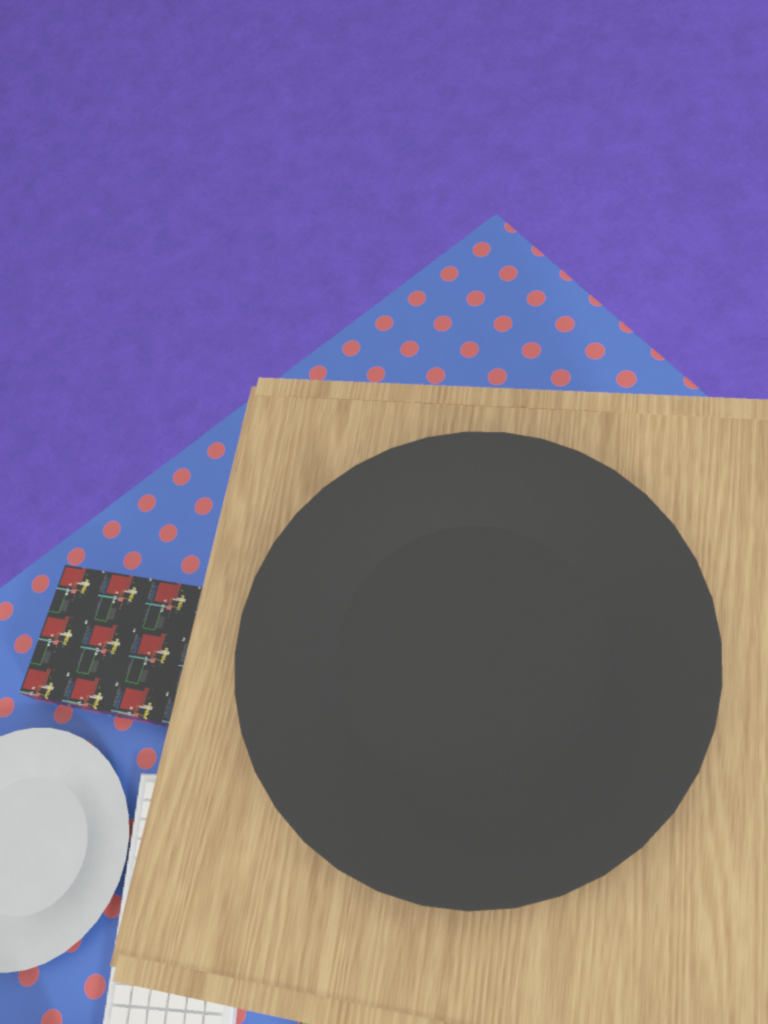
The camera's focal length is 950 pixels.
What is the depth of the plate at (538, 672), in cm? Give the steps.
Actual span ≈ 25.2 cm
Opposite edges: (235, 672), (721, 672)
Span in pixels = 721 - 235 = 486 px
Depth = focal length · actual span / span in pixels = 950 · 25.2 / 486 = 49.3 cm
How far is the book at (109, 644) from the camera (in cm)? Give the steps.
Actual span ≈ 15.4 cm
Opposite edges: (93, 711), (126, 575)
Span in pixels = √((126 - 93)² + (711 - 575)²) = 140 px
Depth = focal length · actual span / span in pixels = 950 · 15.4 / 140 = 104.5 cm
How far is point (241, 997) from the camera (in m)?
0.464
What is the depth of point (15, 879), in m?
0.991
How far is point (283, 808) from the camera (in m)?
0.481
